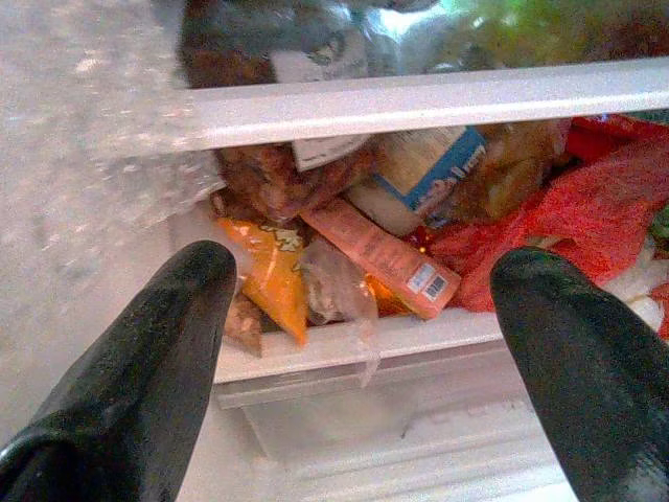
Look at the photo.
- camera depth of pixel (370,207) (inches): 13.4
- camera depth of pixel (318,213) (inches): 13.1
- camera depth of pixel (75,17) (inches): 4.8
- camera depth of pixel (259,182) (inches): 11.4
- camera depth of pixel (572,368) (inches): 2.7
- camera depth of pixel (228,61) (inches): 9.7
